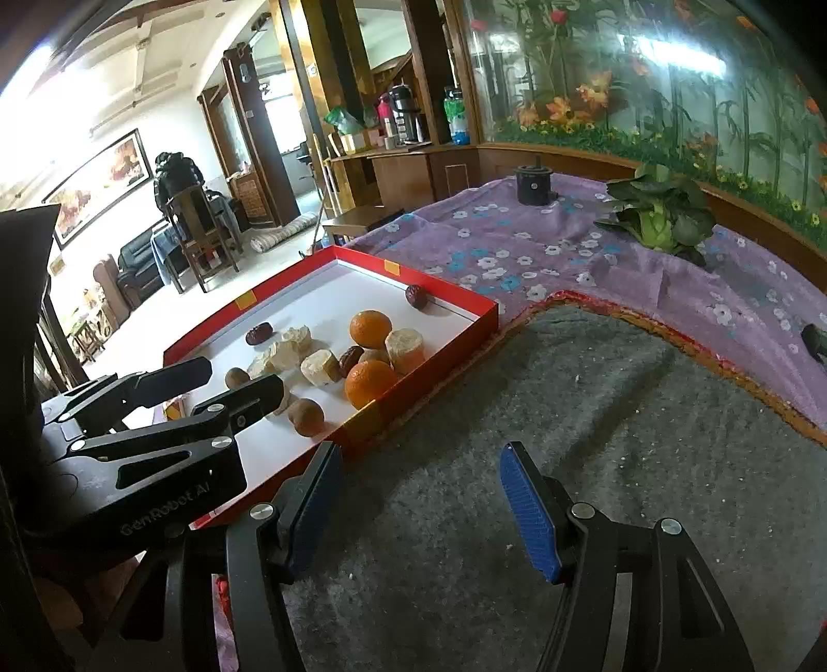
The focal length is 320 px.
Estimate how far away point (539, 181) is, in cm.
43.0
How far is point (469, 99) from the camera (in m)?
1.046
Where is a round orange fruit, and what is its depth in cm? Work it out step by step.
Pixel: (371, 327)
Endpoints: (362, 346), (377, 311)
Apparent size = √((377 − 362)² + (346 − 311)²) = 38 px
Physical size ≈ 3.0 cm
Distance from the camera = focal length × physical size / apparent size = 320 × 3.0 / 38 = 25.3 cm
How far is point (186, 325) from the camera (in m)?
2.054
